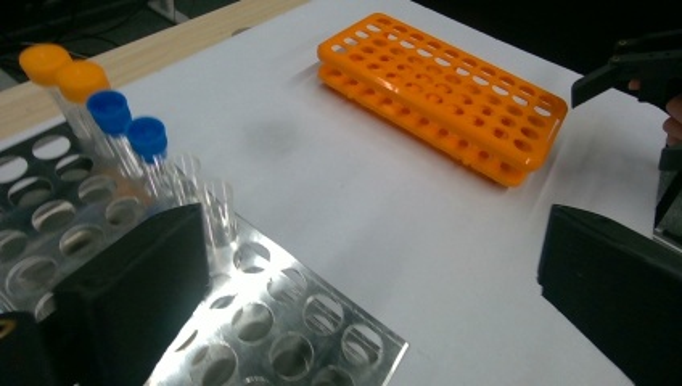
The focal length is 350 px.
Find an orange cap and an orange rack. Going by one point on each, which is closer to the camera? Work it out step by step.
Orange cap: pixel (44, 58), depth ≈ 17.4 cm
Orange rack: pixel (484, 116), depth ≈ 32.2 cm
Compare the depths: 17.4 < 32.2
Answer: orange cap
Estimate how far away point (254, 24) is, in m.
0.498
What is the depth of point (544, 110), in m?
0.351
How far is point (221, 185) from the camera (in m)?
0.292
